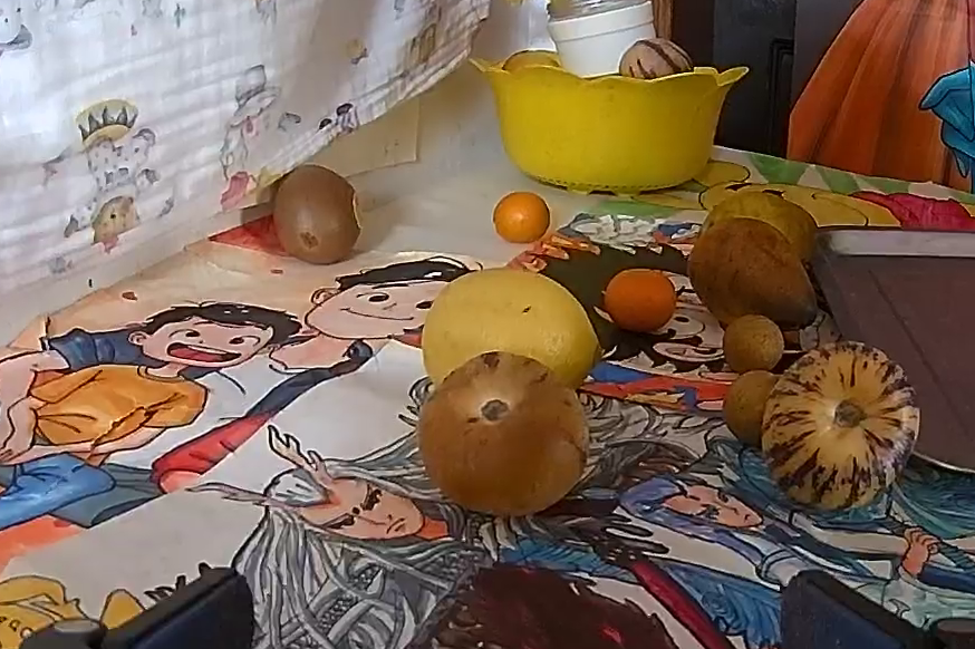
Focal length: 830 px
- Which of the image's two halves, left or right, should you print if you want the striped fruit at column 841, row 419 out of the print?
= left
- If the brown round fruit at column 500, row 435 were nudged slightly to the right in the image, would the gap between it and the striped fruit at column 841, row 419 in the photo shrink?
= yes
- Would a student be correct in claiming the camera is closer to the brown round fruit at column 500, row 435 than to the white jar?
= yes
